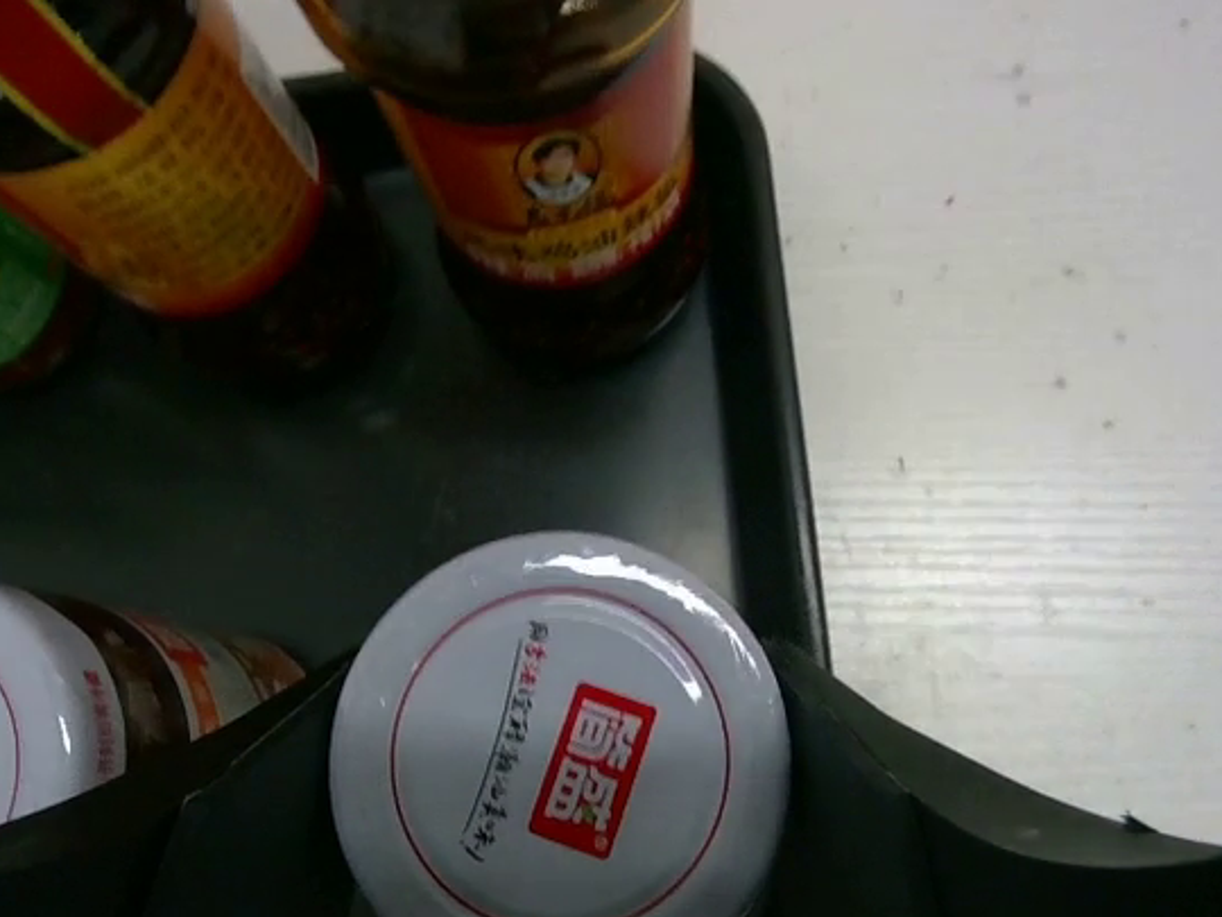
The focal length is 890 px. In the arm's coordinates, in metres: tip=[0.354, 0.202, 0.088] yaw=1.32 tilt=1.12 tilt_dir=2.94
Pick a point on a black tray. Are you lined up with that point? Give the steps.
Black tray: at (139, 485)
Spot straight below the gripper: (569, 666)
Error right in the image ≈ -0.125 m
Error up in the image ≈ 0.059 m
Image right, in the arm's axes = (cos(yaw), sin(yaw)) = (cos(1.32), sin(1.32)) = (0.248, 0.969)
Image up, in the arm's axes = (-sin(yaw), cos(yaw)) = (-0.969, 0.248)
Move = error right * image right + error up * image up = -0.125 * (0.248, 0.969) + 0.059 * (-0.969, 0.248) = (-0.088, -0.106) m
New position = tip + move = (0.354, 0.202) + (-0.088, -0.106) = (0.266, 0.096) m
Length of the move = sqrt((-0.088)^2 + (-0.106)^2) = 0.138 m
Lined up (within 0.02 m)? 0.138 >= 0.02, so no
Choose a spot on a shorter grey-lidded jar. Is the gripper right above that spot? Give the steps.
Shorter grey-lidded jar: at (562, 757)
Spot straight below the gripper: (569, 666)
Error right in the image ≈ 0.005 m
Error up in the image ≈ -0.015 m
Image right, in the arm's axes = (cos(yaw), sin(yaw)) = (cos(1.32), sin(1.32)) = (0.248, 0.969)
Image up, in the arm's axes = (-sin(yaw), cos(yaw)) = (-0.969, 0.248)
Move = error right * image right + error up * image up = 0.005 * (0.248, 0.969) + (-0.015) * (-0.969, 0.248) = (0.016, 0.001) m
New position = tip + move = (0.354, 0.202) + (0.016, 0.001) = (0.370, 0.203) m
Length of the move = sqrt(0.016^2 + 0.001^2) = 0.016 m
Lined up (within 0.02 m)? 0.016 < 0.02, so yes
